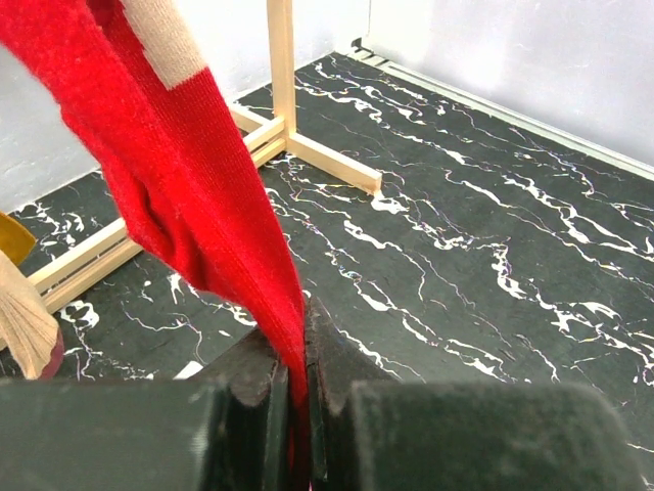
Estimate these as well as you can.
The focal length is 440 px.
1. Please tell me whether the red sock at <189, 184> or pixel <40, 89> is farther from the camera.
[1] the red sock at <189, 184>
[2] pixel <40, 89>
2
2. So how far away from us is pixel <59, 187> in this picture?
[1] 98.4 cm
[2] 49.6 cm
2
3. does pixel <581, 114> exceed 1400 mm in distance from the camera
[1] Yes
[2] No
2
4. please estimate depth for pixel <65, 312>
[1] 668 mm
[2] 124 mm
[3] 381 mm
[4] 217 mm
3
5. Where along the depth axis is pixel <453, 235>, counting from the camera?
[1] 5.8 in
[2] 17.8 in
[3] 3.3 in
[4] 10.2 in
2
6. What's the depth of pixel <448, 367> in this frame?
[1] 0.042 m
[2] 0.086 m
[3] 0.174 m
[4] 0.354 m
4
